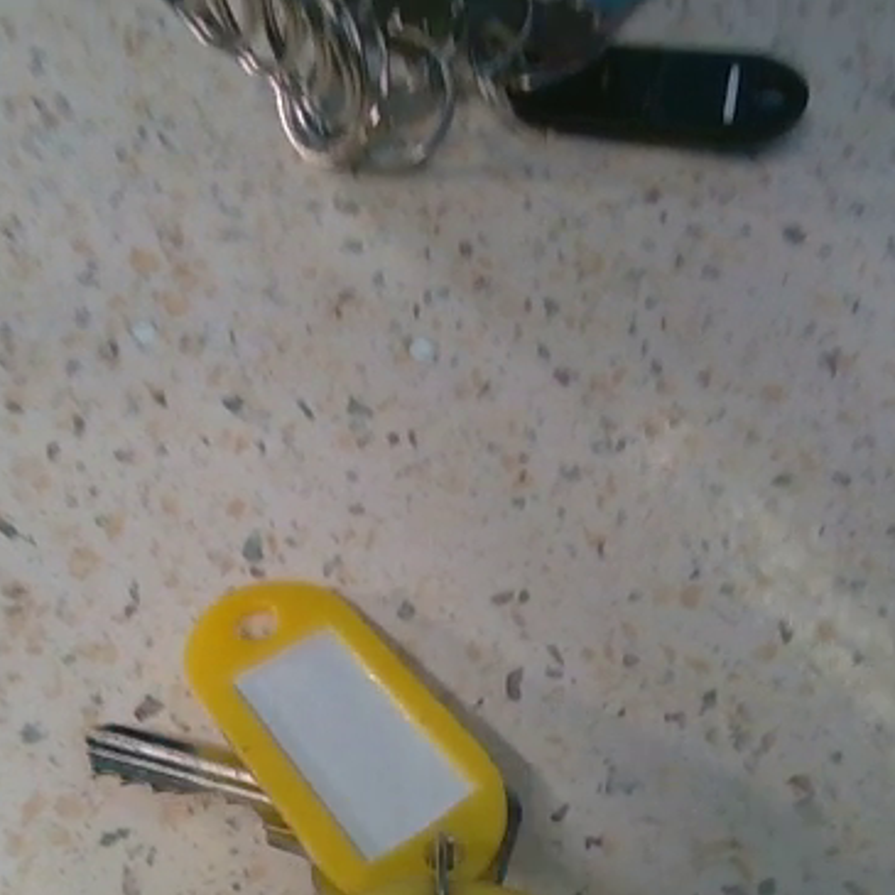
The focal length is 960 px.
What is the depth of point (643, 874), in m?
0.112
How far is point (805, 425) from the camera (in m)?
0.136
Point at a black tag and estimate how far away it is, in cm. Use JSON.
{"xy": [651, 94], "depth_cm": 15.6}
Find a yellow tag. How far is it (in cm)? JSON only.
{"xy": [344, 727], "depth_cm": 10.9}
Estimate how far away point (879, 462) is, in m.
0.134
